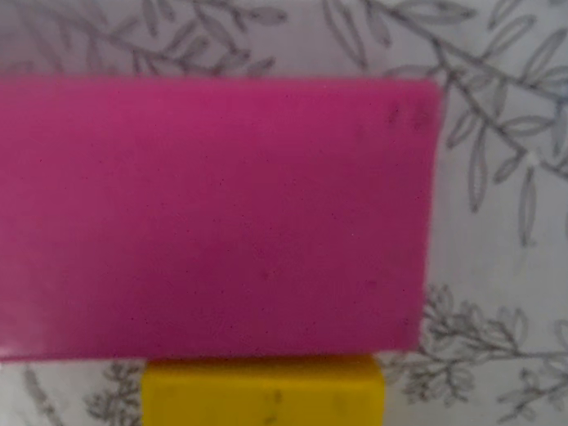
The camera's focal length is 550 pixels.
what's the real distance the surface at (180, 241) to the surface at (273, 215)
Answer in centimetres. roughly 1.1 centimetres
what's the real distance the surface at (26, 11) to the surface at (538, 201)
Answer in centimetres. roughly 6.9 centimetres
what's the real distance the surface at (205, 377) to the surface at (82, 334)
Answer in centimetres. roughly 1.5 centimetres
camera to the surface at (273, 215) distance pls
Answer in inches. roughly 2.4 inches
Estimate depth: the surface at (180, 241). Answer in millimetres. roughly 61 millimetres
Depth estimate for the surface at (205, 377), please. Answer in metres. roughly 0.064 metres
